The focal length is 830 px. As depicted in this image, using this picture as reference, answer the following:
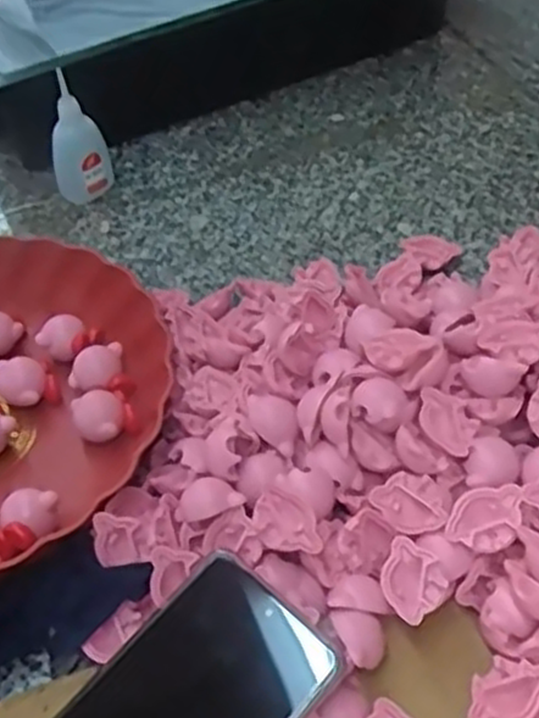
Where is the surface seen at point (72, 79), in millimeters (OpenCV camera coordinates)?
(-138, -196, 573)

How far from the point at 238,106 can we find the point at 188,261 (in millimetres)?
189

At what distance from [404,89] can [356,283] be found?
0.261 metres

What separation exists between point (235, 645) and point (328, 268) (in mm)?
268

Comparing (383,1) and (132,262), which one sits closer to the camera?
(132,262)

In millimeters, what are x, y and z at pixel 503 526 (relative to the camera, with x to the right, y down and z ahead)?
(103, 74, 380)

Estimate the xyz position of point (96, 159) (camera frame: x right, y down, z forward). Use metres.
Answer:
(-0.127, -0.148, 0.604)

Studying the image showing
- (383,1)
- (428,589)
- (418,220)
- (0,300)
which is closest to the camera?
(428,589)

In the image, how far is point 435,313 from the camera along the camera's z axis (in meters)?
0.485

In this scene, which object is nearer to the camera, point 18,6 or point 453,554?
point 453,554

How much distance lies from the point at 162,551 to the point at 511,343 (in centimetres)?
19.8

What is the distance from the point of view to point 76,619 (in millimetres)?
379

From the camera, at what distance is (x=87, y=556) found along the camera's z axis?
382mm

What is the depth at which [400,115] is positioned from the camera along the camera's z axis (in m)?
0.678

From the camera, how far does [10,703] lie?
1.226 ft

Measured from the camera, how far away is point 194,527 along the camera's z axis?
0.400 m

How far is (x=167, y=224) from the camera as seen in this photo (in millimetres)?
600

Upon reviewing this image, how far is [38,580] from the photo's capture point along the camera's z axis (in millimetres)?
383

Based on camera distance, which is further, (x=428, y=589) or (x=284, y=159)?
(x=284, y=159)

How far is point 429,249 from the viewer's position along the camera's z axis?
0.556m

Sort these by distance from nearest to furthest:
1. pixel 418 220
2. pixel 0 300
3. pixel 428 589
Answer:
pixel 428 589 < pixel 0 300 < pixel 418 220

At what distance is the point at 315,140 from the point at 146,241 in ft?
0.552

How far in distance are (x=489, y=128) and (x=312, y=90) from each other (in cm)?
15.2
